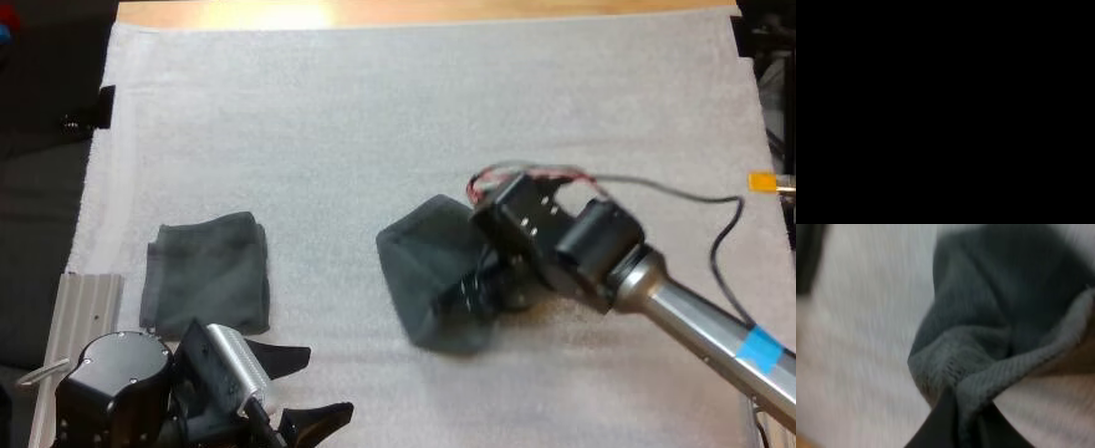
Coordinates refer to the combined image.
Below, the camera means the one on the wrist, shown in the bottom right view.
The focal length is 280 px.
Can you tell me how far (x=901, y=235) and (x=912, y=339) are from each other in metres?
0.12

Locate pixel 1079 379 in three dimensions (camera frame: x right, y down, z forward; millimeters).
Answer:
(125, 37, 273)

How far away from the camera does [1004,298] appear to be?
27.9cm

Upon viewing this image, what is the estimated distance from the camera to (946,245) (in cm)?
30.5

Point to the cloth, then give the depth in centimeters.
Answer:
(992, 313), 28.1 centimeters

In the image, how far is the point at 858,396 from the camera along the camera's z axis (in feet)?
1.12

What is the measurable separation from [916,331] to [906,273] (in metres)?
0.07

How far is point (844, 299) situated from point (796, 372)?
0.12 m

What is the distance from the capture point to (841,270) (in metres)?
0.34

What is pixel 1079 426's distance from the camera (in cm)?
27.5

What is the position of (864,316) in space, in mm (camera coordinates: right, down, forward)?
(-100, -28, 337)

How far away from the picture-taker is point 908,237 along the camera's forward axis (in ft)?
1.06

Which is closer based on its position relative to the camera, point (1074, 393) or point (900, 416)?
point (1074, 393)

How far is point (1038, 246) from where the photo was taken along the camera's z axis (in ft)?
0.89

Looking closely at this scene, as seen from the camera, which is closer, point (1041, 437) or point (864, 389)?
point (1041, 437)

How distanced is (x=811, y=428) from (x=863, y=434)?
0.07 meters

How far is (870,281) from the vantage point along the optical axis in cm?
33.5
